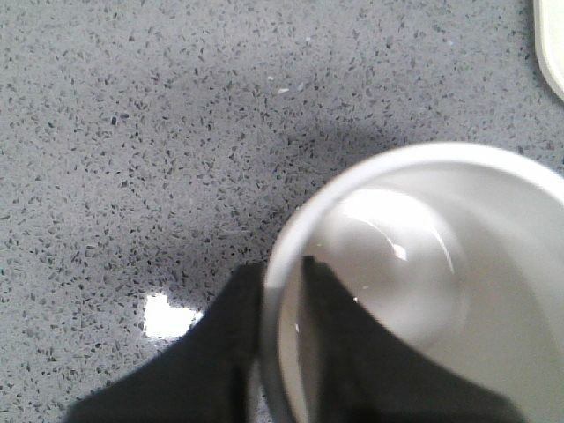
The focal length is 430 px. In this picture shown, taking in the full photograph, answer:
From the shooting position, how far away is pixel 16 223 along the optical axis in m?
0.187

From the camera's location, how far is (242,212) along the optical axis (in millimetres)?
189

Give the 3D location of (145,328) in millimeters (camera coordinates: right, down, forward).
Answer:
(-58, 57, 186)

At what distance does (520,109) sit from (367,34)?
75mm

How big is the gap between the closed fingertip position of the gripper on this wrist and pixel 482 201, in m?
0.075

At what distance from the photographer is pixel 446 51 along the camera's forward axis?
0.638 ft

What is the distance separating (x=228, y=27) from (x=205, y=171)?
0.065 meters

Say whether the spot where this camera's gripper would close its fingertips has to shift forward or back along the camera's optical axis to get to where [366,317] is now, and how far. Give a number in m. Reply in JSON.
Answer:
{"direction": "back", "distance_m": 0.033}

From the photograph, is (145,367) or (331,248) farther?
(331,248)

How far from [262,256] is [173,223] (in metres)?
0.041

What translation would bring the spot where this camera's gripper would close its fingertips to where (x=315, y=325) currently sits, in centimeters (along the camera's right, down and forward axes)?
(0.7, -0.6, -2.8)

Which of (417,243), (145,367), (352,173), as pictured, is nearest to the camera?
(145,367)

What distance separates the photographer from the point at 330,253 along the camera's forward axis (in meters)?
0.182

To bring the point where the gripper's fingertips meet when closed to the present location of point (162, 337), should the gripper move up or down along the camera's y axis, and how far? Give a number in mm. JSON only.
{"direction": "down", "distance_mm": 28}

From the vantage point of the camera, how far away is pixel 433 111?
0.633 feet

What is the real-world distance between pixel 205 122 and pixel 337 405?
0.479 feet

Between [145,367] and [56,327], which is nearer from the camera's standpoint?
[145,367]

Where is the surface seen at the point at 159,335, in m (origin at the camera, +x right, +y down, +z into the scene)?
(-0.052, 0.060, 0.185)

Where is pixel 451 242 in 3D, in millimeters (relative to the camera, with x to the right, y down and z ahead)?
(66, 19, 172)

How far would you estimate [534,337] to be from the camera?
14.2 centimetres

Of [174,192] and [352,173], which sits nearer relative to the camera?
[352,173]

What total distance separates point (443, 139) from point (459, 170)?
7.4cm

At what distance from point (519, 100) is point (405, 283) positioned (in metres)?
0.096

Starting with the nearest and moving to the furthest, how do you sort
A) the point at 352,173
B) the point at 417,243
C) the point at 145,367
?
the point at 145,367 → the point at 352,173 → the point at 417,243

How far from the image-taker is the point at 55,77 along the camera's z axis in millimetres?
191

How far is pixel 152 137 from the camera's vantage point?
19.0 cm

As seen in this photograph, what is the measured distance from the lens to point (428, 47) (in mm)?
194
